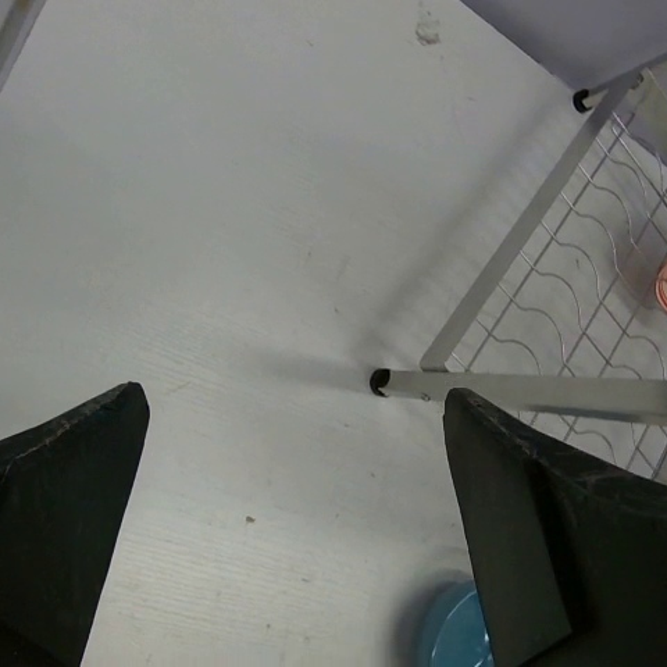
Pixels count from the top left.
Estimate how much forward motion is left before the fingertips draw even with the blue bowl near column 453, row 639. Tell me briefly.
The blue bowl is 0.5 in ahead.

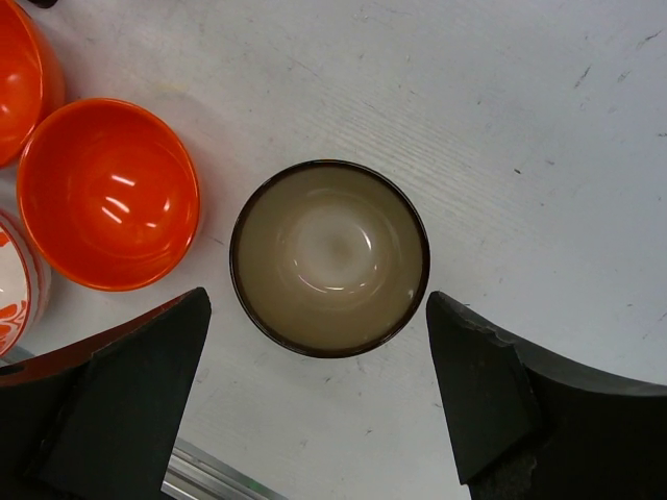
Estimate how much forward motion is left before the fingertips draw even with the brown bowl near column 329, row 255. Tell me briefly.
The brown bowl near column 329, row 255 is 3.7 in ahead.

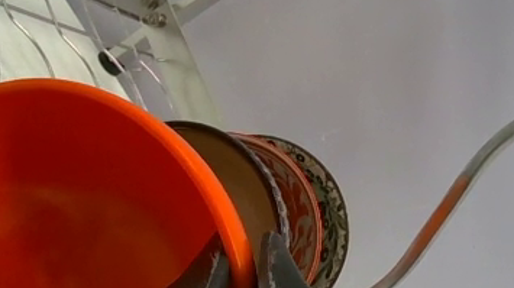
Estimate how much forward motion is left before the fingertips draw even with the orange bowl near column 45, row 204. Tell me briefly.
The orange bowl near column 45, row 204 is 0.9 in ahead.

